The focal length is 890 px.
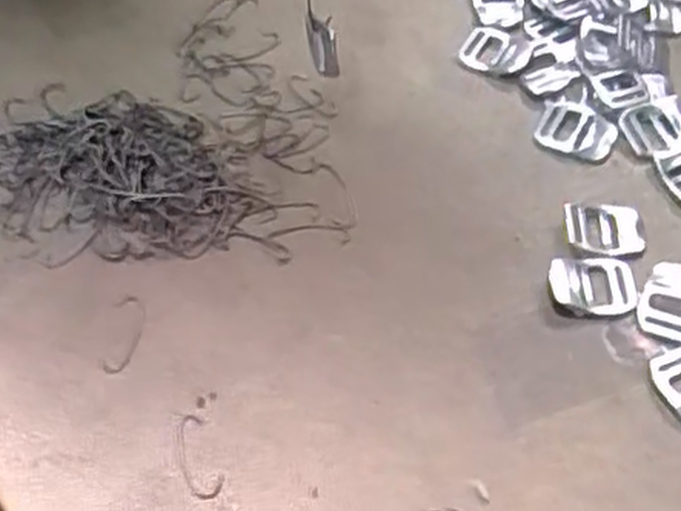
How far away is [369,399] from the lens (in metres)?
0.38

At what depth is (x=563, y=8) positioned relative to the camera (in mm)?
504

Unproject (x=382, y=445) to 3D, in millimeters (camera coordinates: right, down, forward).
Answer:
(17, 77, 366)

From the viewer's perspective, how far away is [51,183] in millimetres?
442

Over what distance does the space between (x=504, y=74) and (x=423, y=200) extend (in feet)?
0.33

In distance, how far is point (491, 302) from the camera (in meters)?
0.40

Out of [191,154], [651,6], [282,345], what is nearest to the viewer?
[282,345]

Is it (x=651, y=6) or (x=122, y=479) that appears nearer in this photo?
(x=122, y=479)

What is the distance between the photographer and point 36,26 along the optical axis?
0.52 m

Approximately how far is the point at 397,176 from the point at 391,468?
0.15 m

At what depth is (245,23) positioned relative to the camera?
51.5cm

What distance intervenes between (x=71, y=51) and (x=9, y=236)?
0.421 feet

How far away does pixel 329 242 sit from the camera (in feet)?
1.39

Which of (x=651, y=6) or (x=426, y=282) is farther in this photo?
(x=651, y=6)

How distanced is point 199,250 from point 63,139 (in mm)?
96

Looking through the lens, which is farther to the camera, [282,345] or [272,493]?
[282,345]

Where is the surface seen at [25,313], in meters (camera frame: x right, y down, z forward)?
(-0.141, 0.026, 0.407)

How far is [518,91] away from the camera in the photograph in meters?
0.48

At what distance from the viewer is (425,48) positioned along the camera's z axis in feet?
1.65

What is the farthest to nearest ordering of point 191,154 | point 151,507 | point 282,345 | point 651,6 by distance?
point 651,6 > point 191,154 > point 282,345 > point 151,507

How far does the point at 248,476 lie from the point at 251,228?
0.401ft

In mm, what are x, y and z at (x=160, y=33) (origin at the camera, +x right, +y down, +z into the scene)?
(-102, -126, 508)

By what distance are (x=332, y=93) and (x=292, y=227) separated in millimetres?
87
